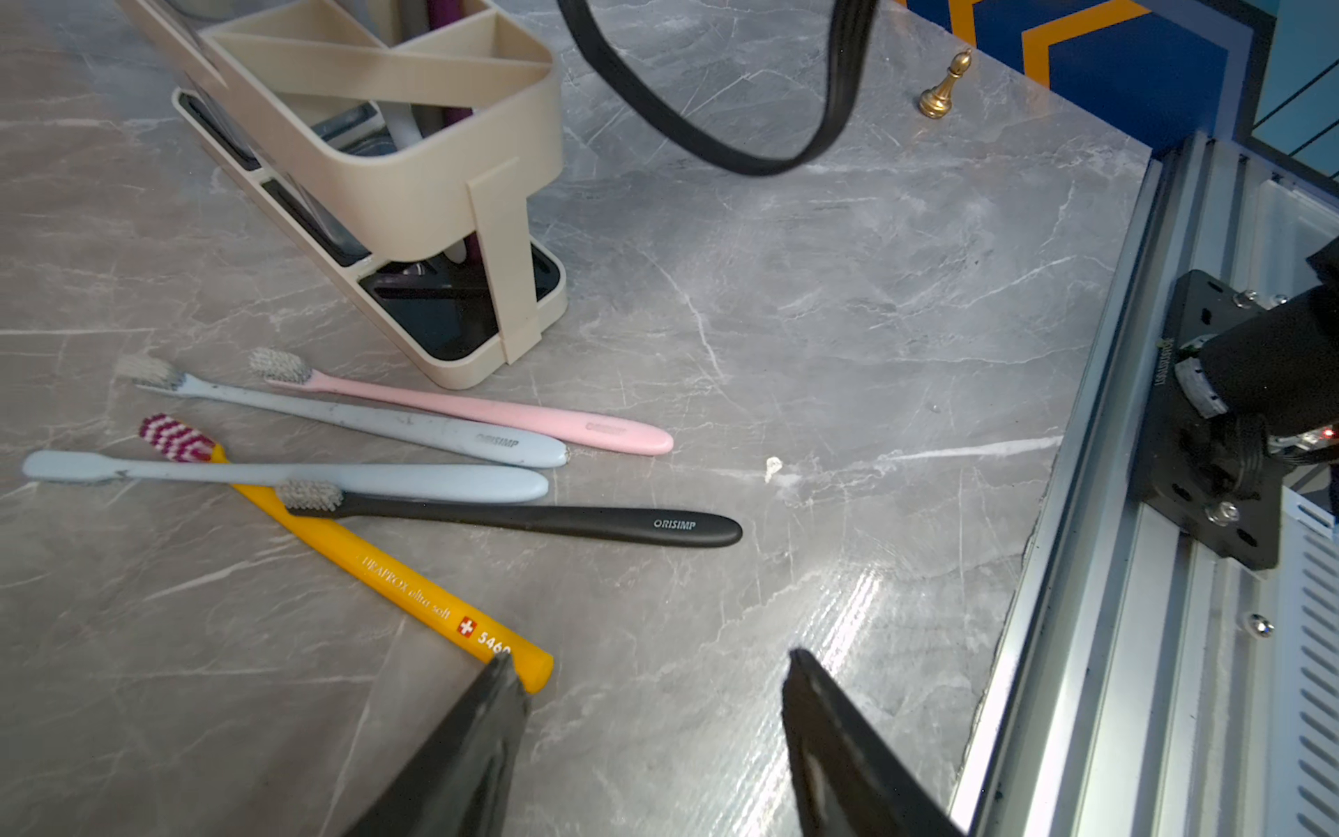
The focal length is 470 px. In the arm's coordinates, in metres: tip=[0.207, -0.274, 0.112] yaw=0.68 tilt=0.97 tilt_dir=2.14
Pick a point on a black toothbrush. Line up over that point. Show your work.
Black toothbrush: at (662, 527)
Where the gripper would land: (615, 676)
Error right in the picture ≈ 0.017 m
Error up in the picture ≈ 0.053 m
Picture right, in the arm's axes = (cos(yaw), sin(yaw)) = (cos(0.68), sin(0.68)) = (0.778, 0.629)
Picture up, in the arm's axes = (-sin(yaw), cos(yaw)) = (-0.629, 0.778)
Move = error right × picture right + error up × picture up = 0.017 × (0.778, 0.629) + 0.053 × (-0.629, 0.778) = (-0.020, 0.052) m
Target = tip + move = (0.207, -0.274) + (-0.020, 0.052) = (0.187, -0.222) m
Distance to move = √((-0.020)² + 0.052²) = 0.056 m
Lined up to begin with (within 0.02 m)? 0.056 ≥ 0.02, so no
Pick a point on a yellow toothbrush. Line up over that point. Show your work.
Yellow toothbrush: at (462, 623)
Where the gripper would land: (615, 676)
Error right in the picture ≈ -0.058 m
Error up in the picture ≈ 0.017 m
Picture right, in the arm's axes = (cos(yaw), sin(yaw)) = (cos(0.68), sin(0.68)) = (0.778, 0.629)
Picture up, in the arm's axes = (-sin(yaw), cos(yaw)) = (-0.629, 0.778)
Move = error right × picture right + error up × picture up = -0.058 × (0.778, 0.629) + 0.017 × (-0.629, 0.778) = (-0.056, -0.023) m
Target = tip + move = (0.207, -0.274) + (-0.056, -0.023) = (0.151, -0.297) m
Distance to move = √((-0.056)² + (-0.023)²) = 0.061 m
Lined up to begin with (within 0.02 m)? 0.061 ≥ 0.02, so no
